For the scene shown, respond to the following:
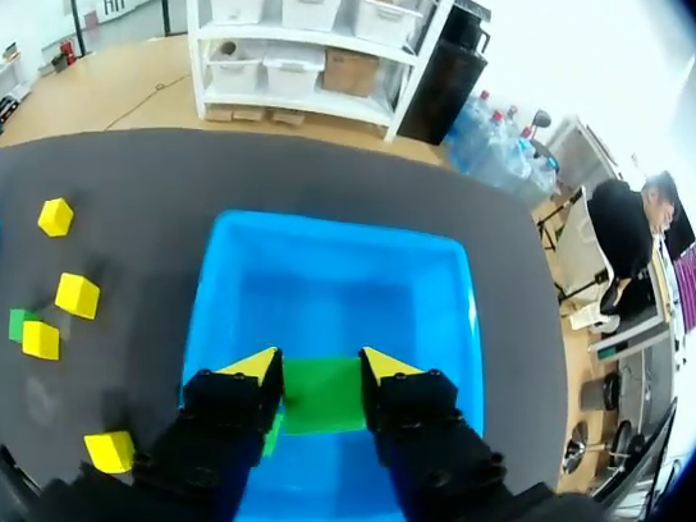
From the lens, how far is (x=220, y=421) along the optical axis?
0.06m

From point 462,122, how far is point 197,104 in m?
1.50

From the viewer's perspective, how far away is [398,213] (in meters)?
0.28

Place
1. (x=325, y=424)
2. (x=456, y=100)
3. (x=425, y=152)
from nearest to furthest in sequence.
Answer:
(x=325, y=424) < (x=456, y=100) < (x=425, y=152)

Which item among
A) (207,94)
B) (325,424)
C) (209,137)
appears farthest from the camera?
(207,94)

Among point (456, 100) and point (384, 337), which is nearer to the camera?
point (384, 337)

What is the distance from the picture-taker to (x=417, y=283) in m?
0.22

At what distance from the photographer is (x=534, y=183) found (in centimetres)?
109.2

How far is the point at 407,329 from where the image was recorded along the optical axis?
0.717 ft

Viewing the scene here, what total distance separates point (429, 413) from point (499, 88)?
2114 mm

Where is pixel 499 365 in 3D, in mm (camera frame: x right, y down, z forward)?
(157, 107, 232)

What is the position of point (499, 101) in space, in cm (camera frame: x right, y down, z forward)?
(112.8, -114.1, 149.1)

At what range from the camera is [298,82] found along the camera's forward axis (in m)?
1.10

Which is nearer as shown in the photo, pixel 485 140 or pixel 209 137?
pixel 209 137

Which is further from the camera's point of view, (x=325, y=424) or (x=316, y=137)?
(x=316, y=137)

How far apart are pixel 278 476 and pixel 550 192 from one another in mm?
1583

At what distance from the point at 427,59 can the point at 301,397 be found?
4.459 feet

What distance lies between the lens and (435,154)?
151.5 centimetres

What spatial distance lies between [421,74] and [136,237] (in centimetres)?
132.4

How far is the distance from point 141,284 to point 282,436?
16.9cm

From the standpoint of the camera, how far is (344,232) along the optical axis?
165 mm

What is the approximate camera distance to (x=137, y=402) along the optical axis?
14.1 cm

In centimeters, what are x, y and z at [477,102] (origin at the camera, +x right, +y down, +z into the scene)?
(78.2, -91.7, 126.2)
